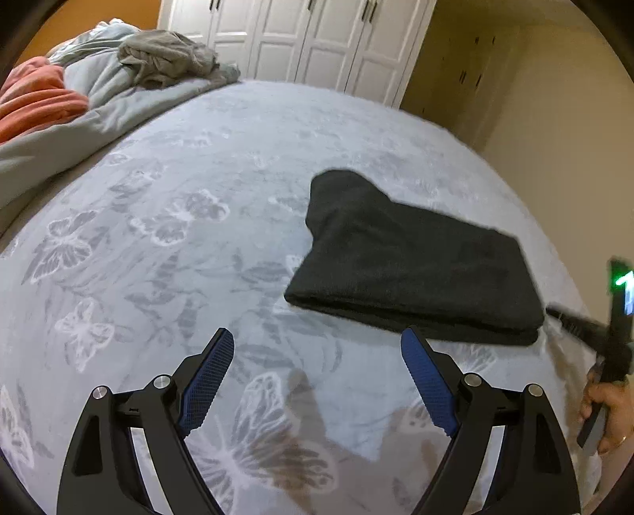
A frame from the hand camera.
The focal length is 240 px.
- So how far is the pale butterfly-print bedspread at [166, 222] from the surface at [374, 270]? Don't guess: give "absent" if it isn't shown.
- 229 mm.
- What's the camera's distance to the surface at [118, 269]?
- 181 mm.
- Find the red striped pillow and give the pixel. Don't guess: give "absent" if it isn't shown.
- absent
- the depth at the surface at [403, 319]?
- 205 mm.
